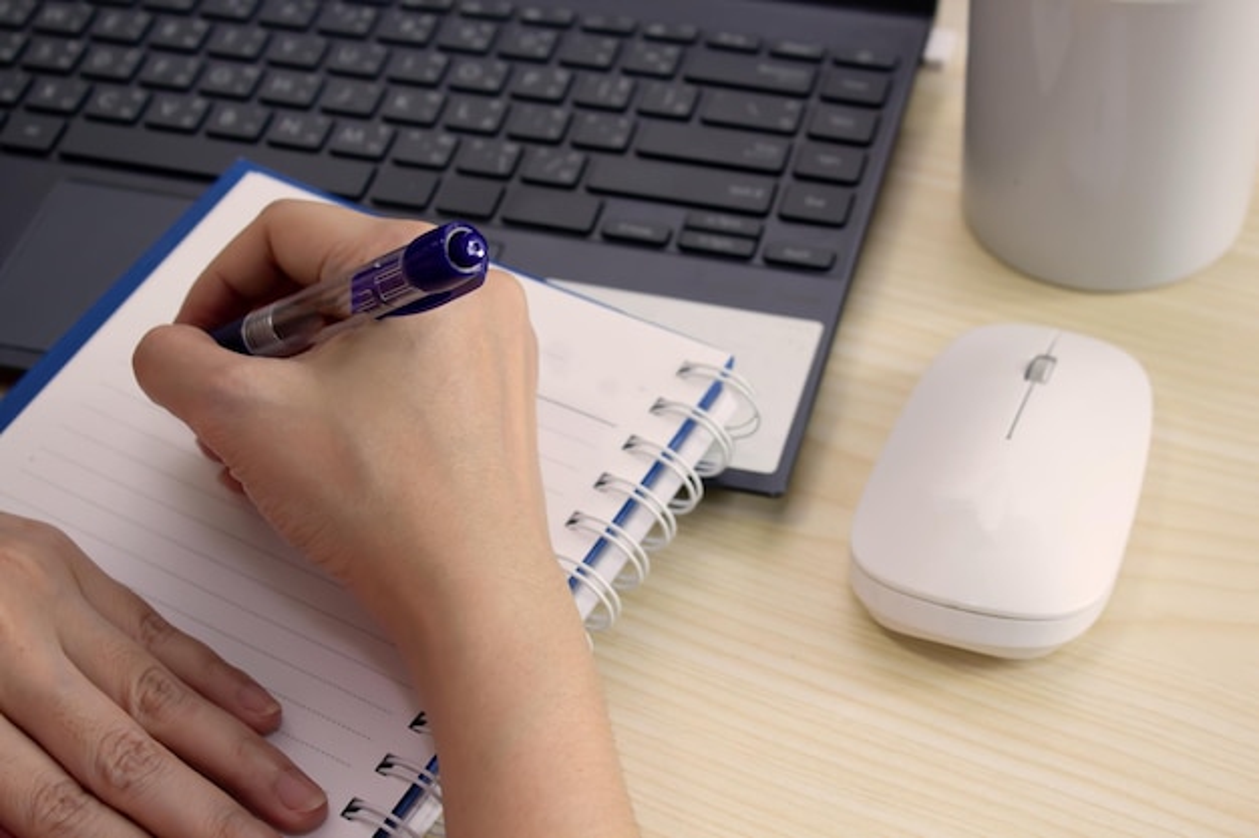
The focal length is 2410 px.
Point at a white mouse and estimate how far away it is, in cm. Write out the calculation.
Pixel: (1004, 493)
Edge pixels: (928, 638), (1089, 340)
Apparent span = √((1089 − 928)² + (638 − 340)²) = 339 px
Actual span ≈ 9.2 cm
Depth = focal length × actual span / apparent span = 2410 × 9.2 / 339 = 65.4 cm
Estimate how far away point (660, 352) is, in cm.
70.0
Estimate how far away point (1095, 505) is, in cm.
65.2
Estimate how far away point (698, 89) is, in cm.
80.0
